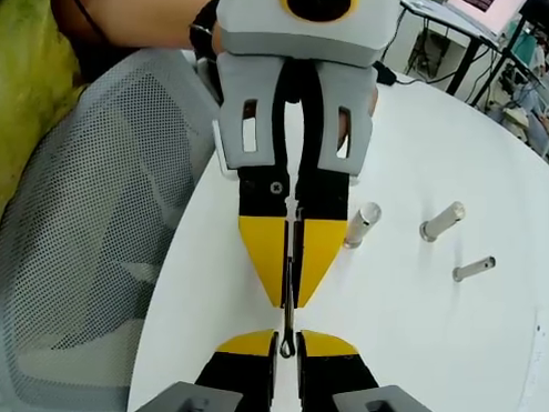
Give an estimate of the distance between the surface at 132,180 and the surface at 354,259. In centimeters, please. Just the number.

25

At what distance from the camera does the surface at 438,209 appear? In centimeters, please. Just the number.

26

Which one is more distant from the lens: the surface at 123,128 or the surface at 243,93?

surface at 123,128

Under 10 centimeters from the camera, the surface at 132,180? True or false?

false

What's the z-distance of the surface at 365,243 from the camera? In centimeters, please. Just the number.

24

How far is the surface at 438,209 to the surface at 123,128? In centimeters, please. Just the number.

39

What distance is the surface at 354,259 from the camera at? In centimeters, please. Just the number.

23

